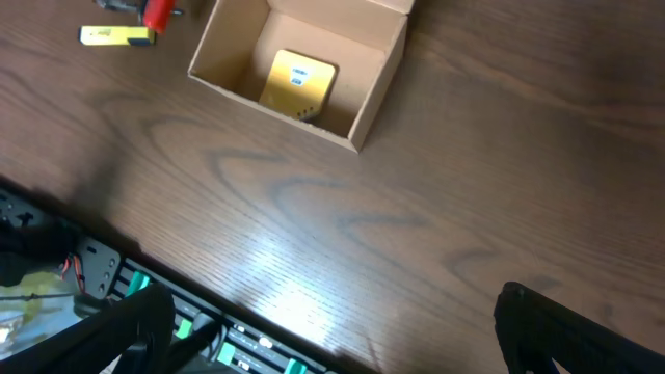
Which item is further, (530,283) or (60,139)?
(60,139)

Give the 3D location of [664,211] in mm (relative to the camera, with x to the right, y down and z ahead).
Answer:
(369, 28, 368)

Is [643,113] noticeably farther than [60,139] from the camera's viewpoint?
No

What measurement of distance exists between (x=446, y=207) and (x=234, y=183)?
0.272m

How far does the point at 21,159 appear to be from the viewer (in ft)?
1.660

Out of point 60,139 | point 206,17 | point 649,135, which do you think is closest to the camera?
point 649,135

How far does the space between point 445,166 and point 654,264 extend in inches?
9.71

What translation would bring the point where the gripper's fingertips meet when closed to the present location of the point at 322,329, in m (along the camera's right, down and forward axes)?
(-0.008, 0.147, 0.330)

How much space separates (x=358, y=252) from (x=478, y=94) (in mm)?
241

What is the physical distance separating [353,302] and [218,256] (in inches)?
7.40

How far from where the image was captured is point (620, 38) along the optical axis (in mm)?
380

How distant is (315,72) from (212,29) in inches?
5.01

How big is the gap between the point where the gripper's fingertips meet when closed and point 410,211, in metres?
0.332

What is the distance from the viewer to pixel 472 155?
402 millimetres

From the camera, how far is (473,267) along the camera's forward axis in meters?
0.398

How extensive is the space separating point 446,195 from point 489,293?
125mm

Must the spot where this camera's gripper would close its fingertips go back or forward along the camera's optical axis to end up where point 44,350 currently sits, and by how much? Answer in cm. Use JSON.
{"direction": "back", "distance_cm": 3.5}

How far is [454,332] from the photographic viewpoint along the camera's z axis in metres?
0.399

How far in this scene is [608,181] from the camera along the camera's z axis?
378 millimetres

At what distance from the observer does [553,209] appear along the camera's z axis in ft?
1.266

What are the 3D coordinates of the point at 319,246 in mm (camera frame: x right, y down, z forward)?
(-13, 77, 428)

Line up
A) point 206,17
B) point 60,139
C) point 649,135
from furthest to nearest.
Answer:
point 60,139
point 206,17
point 649,135

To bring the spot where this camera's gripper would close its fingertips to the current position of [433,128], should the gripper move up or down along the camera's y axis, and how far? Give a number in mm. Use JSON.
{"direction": "up", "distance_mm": 104}

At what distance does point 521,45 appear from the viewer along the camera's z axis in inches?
15.61

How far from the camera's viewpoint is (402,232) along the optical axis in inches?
16.22

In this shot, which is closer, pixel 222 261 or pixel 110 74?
pixel 222 261

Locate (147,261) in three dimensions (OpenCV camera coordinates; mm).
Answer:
(-254, 106, 467)
